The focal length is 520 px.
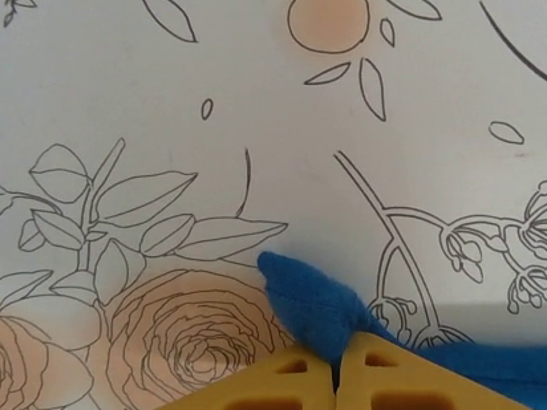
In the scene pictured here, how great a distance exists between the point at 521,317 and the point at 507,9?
0.06 meters

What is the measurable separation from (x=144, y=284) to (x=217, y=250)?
1.4cm

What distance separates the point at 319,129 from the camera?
0.279 feet

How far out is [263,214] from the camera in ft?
0.30

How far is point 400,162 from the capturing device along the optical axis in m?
0.09

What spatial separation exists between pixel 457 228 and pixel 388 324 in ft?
0.07

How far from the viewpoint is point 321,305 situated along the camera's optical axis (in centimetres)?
9.1

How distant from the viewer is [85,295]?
0.314 ft

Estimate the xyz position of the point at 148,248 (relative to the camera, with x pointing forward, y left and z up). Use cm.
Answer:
(9.3, 2.1, -0.7)

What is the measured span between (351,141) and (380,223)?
0.02m

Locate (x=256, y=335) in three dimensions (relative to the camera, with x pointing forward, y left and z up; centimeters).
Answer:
(9.9, 0.3, -2.4)

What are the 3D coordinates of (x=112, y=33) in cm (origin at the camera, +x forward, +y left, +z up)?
(8.0, 2.4, 2.6)

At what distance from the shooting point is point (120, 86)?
8.3 cm

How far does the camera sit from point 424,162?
0.09m

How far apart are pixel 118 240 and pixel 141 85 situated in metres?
0.03

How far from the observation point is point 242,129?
8.5 centimetres

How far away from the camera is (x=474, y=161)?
8.7 centimetres

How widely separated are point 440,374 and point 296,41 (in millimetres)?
54
